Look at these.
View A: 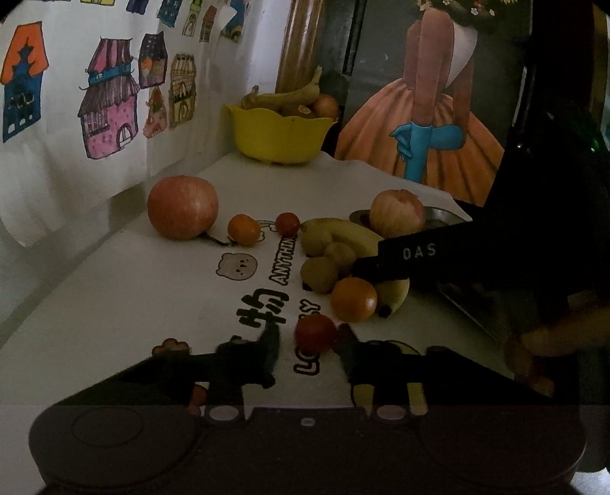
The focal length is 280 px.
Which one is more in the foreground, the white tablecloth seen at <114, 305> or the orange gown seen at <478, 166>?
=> the white tablecloth
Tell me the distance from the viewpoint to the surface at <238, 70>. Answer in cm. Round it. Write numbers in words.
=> forty-seven centimetres
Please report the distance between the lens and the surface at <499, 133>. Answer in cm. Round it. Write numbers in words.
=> seventy-five centimetres
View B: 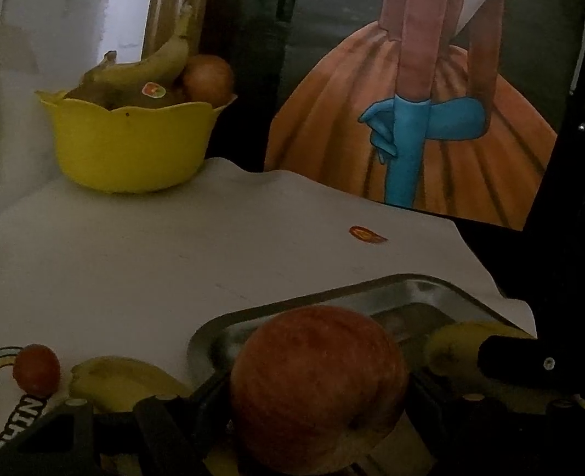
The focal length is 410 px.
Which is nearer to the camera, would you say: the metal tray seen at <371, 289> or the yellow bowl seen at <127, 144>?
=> the metal tray
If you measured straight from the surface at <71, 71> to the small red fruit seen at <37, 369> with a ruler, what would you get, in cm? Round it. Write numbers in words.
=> forty centimetres
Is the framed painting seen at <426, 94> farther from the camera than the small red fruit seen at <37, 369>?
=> yep
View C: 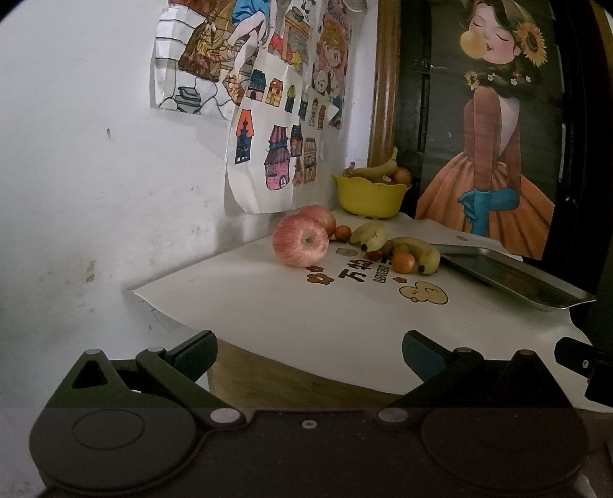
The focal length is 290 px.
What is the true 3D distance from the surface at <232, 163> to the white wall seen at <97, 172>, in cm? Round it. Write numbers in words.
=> twenty centimetres
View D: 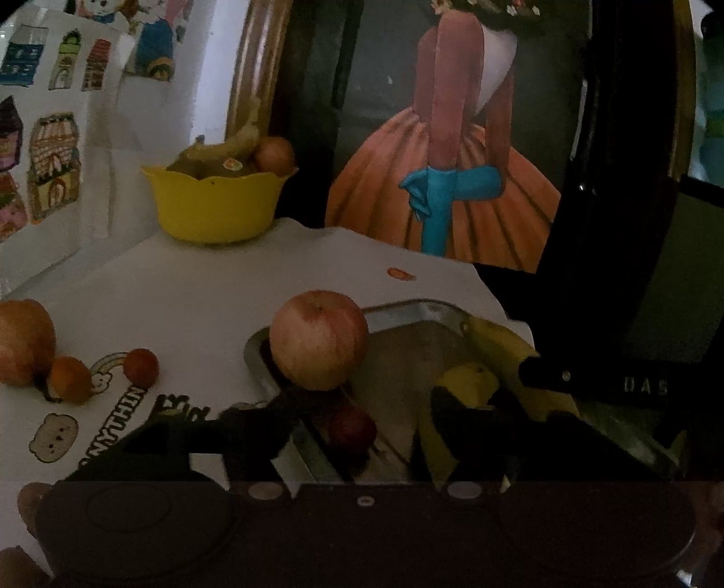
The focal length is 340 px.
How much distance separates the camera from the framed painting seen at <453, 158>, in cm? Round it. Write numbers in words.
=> seventy-one centimetres
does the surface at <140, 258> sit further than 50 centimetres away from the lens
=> nope
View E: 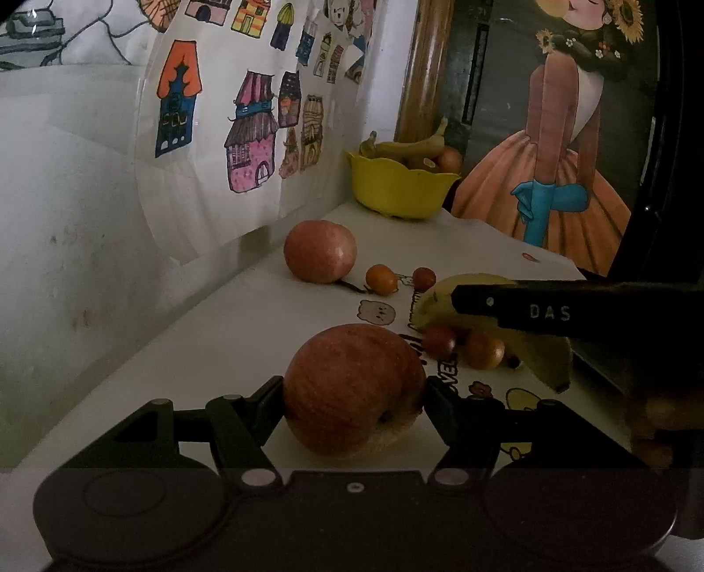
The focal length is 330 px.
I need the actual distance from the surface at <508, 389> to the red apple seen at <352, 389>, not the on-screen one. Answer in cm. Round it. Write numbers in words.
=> sixteen centimetres
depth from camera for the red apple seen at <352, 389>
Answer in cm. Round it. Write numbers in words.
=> twelve centimetres
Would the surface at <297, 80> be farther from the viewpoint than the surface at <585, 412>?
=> yep
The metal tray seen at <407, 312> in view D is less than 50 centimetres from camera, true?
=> yep
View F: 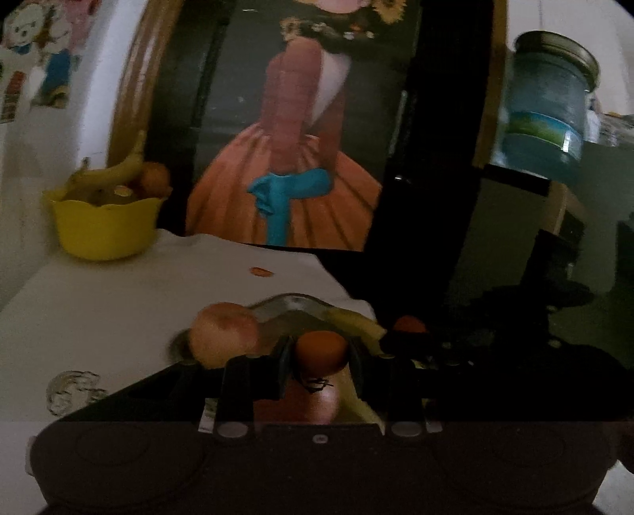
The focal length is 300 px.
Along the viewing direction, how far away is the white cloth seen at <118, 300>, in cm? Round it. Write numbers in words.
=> twenty-nine centimetres
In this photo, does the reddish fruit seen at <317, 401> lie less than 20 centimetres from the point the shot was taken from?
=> yep
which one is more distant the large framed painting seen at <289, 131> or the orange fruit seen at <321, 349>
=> the large framed painting
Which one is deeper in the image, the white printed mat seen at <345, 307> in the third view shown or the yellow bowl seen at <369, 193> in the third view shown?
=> the yellow bowl
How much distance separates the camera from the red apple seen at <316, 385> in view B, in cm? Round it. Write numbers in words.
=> eleven centimetres
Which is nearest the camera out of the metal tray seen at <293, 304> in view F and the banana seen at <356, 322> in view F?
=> the banana
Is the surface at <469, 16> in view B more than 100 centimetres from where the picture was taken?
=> nope
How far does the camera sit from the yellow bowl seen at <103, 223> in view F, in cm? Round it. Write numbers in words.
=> thirty-one centimetres
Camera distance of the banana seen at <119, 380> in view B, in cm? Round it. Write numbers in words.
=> fifteen centimetres
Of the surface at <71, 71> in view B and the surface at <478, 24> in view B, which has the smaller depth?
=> the surface at <71, 71> in view B
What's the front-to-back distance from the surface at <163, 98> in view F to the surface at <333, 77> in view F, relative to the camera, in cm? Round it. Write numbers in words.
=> sixteen centimetres
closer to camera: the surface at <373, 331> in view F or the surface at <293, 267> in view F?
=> the surface at <373, 331> in view F
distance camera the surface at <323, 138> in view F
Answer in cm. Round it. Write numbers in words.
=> eighty centimetres
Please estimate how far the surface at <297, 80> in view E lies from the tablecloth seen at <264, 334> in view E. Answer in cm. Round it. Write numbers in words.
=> twenty-seven centimetres
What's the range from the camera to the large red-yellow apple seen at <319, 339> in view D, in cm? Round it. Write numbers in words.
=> eighteen centimetres
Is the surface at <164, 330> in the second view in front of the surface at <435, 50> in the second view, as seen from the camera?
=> yep
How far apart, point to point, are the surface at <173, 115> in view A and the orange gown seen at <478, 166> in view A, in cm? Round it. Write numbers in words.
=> ninety-five centimetres
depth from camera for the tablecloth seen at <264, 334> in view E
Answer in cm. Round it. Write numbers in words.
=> twenty-three centimetres
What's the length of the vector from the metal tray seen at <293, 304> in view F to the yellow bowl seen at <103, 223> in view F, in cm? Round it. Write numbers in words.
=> twenty-eight centimetres
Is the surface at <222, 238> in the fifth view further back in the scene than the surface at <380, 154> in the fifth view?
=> nope
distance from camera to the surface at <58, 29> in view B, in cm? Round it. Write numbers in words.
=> thirty-seven centimetres
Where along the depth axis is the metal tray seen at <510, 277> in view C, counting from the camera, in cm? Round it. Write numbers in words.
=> thirty-nine centimetres
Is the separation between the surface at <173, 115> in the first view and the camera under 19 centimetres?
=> nope
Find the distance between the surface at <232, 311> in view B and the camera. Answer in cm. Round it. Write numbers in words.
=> twenty-six centimetres
